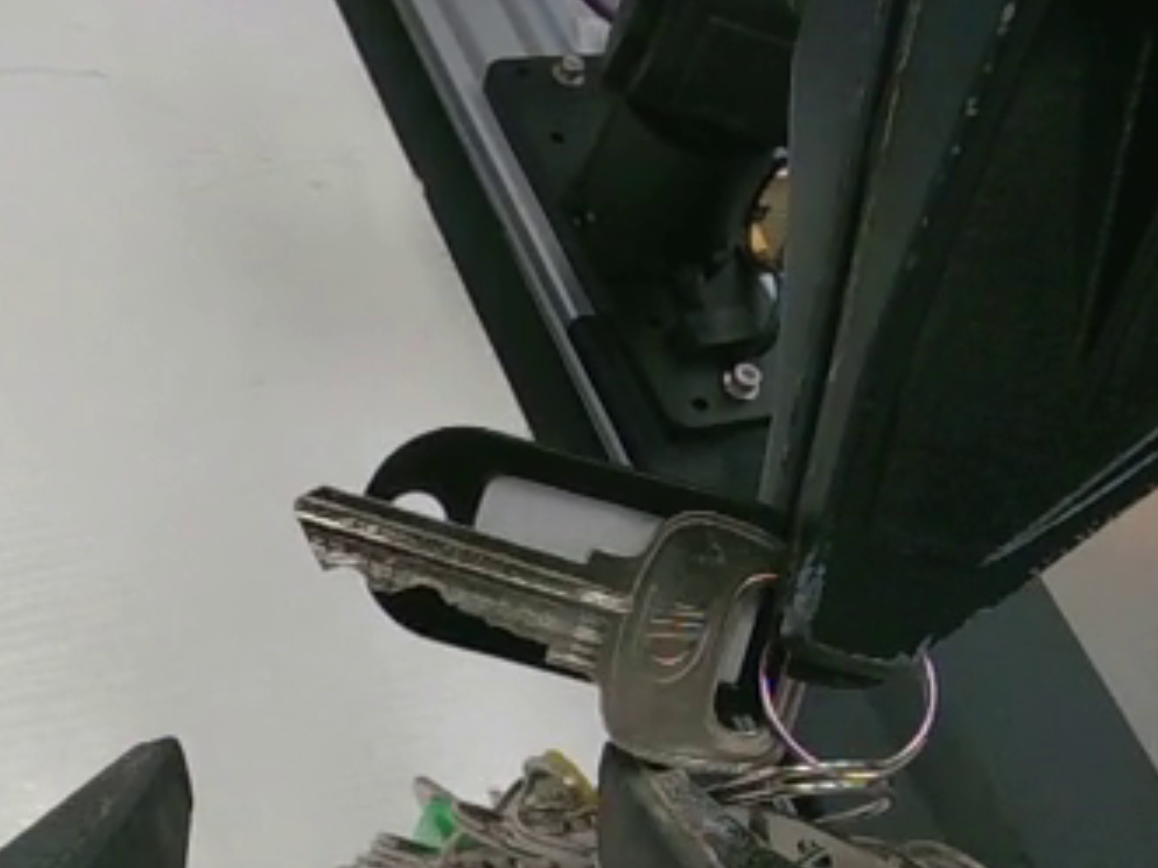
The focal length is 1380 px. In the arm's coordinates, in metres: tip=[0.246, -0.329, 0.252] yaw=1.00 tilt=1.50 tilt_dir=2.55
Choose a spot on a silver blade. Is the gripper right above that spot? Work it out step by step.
Silver blade: at (540, 596)
Going straight down, the gripper lands at: (387, 773)
Offset right in the image ≈ 0.009 m
Offset up in the image ≈ 0.003 m
Image right, in the arm's axes = (cos(yaw), sin(yaw)) = (cos(1.00), sin(1.00)) = (0.540, 0.841)
Image up, in the arm's axes = (-sin(yaw), cos(yaw)) = (-0.841, 0.540)
Move = offset right × image right + offset up × image up = 0.009 × (0.540, 0.841) + 0.003 × (-0.841, 0.540) = (0.002, 0.009) m
Target = tip + move = (0.246, -0.329) + (0.002, 0.009) = (0.248, -0.320) m
Distance to move = √(0.002² + 0.009²) = 0.009 m
Lined up (within 0.02 m)? 0.009 < 0.02, so yes
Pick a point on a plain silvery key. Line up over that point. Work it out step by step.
Plain silvery key: at (655, 621)
Going straight down, the gripper lands at: (387, 773)
Offset right in the image ≈ 0.019 m
Offset up in the image ≈ 0.002 m
Image right, in the arm's axes = (cos(yaw), sin(yaw)) = (cos(1.00), sin(1.00)) = (0.540, 0.841)
Image up, in the arm's axes = (-sin(yaw), cos(yaw)) = (-0.841, 0.540)
Move = offset right × image right + offset up × image up = 0.019 × (0.540, 0.841) + 0.002 × (-0.841, 0.540) = (0.009, 0.017) m
Target = tip + move = (0.246, -0.329) + (0.009, 0.017) = (0.255, -0.312) m
Distance to move = √(0.009² + 0.017²) = 0.019 m
Lined up before the move (within 0.02 m)? 0.019 < 0.02, so yes
